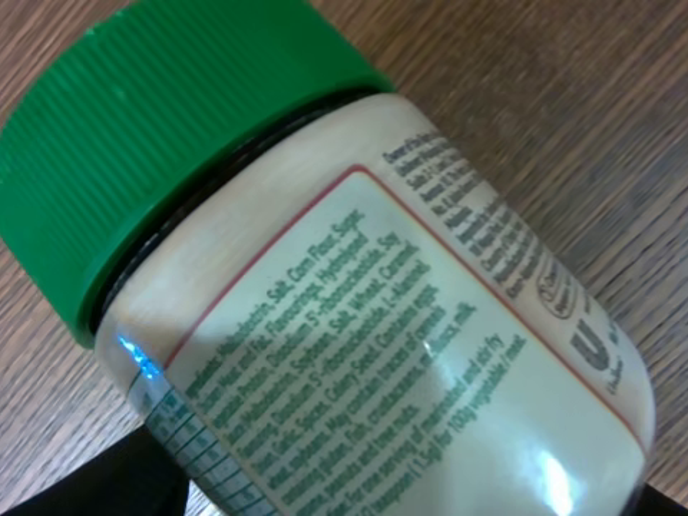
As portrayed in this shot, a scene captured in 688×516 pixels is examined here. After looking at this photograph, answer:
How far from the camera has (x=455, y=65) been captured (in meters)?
0.115

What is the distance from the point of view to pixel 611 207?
11.1 centimetres

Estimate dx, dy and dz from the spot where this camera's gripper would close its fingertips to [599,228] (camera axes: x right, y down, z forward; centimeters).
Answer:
(6.0, -4.2, 1.6)

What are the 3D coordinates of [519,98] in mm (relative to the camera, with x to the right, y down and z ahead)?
(43, -39, 113)

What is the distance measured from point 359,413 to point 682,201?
0.100m

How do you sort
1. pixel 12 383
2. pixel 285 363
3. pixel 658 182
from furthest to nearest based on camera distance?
pixel 12 383, pixel 658 182, pixel 285 363

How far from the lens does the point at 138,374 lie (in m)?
0.061

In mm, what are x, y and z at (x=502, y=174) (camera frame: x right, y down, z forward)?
(39, -21, 114)

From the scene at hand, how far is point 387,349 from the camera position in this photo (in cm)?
5.5

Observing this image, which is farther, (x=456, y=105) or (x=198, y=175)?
(x=456, y=105)

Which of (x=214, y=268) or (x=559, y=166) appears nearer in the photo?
(x=214, y=268)

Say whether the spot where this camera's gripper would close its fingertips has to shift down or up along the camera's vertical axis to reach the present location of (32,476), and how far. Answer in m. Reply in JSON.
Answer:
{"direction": "down", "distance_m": 0.027}

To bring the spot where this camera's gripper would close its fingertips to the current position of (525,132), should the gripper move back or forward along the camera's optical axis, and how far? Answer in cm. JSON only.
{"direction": "forward", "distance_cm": 1.8}

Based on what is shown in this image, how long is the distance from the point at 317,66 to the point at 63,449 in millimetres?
128

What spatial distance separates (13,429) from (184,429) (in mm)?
103

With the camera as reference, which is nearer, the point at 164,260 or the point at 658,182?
the point at 164,260

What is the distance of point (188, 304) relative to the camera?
0.057m

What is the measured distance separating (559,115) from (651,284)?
46mm

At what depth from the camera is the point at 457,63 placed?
115 millimetres

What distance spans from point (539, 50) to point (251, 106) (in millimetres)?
87

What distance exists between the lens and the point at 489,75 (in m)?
0.114

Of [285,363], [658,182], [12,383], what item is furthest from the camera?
[12,383]

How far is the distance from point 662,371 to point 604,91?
69mm

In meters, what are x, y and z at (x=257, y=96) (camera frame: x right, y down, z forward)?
(-0.011, -0.020, 0.059)

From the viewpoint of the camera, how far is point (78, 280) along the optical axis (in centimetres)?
6.2

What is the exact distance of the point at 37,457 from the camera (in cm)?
13.1

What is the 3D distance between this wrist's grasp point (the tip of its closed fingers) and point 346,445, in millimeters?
40
